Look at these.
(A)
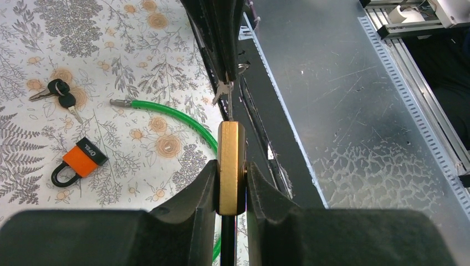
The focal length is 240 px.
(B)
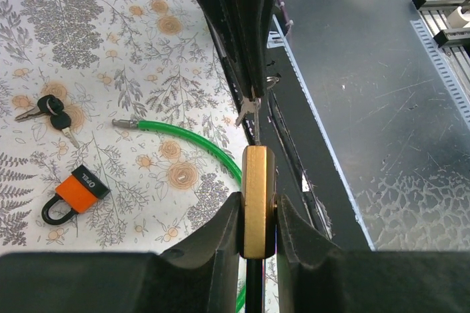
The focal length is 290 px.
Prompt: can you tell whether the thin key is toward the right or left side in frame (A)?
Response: left

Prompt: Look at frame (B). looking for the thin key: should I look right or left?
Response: left

